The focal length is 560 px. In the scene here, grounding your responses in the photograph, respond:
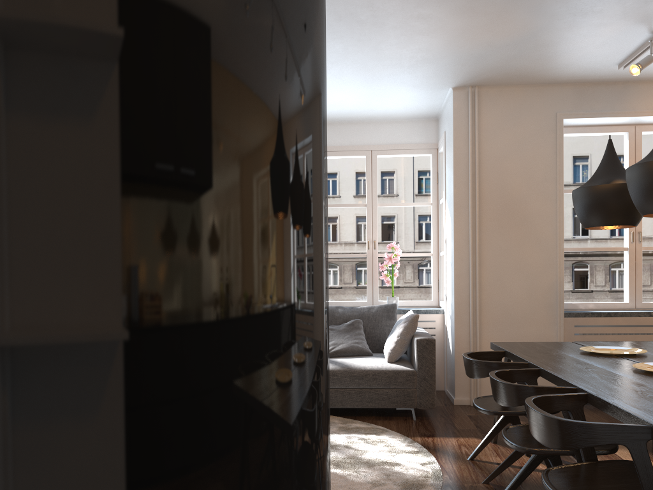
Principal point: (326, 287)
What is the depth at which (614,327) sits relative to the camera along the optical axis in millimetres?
4882

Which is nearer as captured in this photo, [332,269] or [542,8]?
[542,8]

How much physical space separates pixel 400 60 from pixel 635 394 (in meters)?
3.10

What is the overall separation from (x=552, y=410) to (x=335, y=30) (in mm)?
2827

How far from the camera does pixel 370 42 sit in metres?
3.97

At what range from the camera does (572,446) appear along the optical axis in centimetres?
180

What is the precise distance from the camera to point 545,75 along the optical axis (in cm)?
467

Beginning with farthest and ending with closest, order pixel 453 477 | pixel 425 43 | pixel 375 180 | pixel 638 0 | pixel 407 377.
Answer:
pixel 375 180 > pixel 407 377 > pixel 425 43 > pixel 638 0 > pixel 453 477

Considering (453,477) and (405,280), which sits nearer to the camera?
(453,477)

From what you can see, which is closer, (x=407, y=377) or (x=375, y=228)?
(x=407, y=377)

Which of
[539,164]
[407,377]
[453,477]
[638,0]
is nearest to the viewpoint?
[453,477]

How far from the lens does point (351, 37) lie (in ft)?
12.8

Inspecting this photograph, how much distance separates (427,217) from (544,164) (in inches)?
2136

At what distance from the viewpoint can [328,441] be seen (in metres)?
0.20

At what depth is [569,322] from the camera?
4.91 metres

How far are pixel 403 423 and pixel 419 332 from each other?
2.89ft

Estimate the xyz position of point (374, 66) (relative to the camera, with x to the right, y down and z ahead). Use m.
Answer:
(0.38, -1.73, 4.43)

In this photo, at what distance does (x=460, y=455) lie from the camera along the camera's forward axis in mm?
3582

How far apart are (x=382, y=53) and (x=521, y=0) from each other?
108 centimetres

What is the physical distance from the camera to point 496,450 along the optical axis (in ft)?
12.1

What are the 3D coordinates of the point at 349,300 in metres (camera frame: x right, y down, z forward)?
(2.49, 1.36, 60.28)

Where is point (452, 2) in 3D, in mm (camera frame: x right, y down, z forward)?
(760, -1720, 3402)

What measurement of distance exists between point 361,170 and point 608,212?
192 ft
